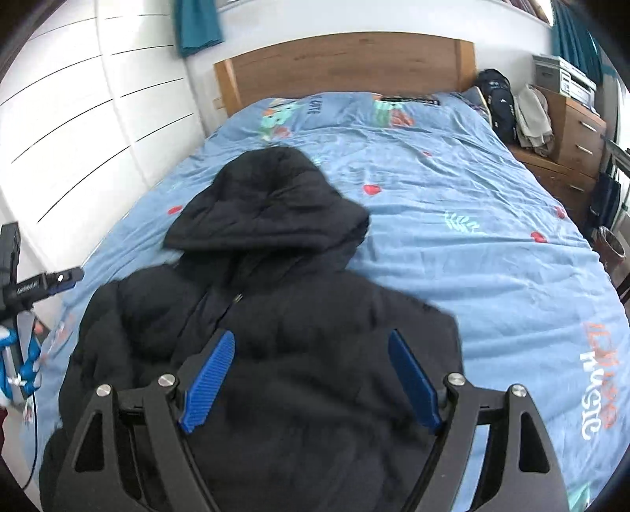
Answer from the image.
> For pixel (267, 67) and the black puffer jacket at (275, 354), whose distance to the camera is larger?
Pixel (267, 67).
> What's the depth to pixel (497, 383) (millimeters)?
About 174 mm.
> Given 100 mm, is pixel (291, 412) nearer the camera than that? True or false?
False.
> Between pixel (512, 329) and the black puffer jacket at (275, 354), how far is it (millimeters)?
About 267 mm.
> Pixel (512, 329) nearer to the lens than the light blue duvet at (452, 220)? True or false?
True.
> Estimate how far from the lens pixel (497, 244) is. I need it in millimeters.
About 305 mm.
> what depth is pixel (449, 256) at
I need it in millimeters.
About 314 mm.
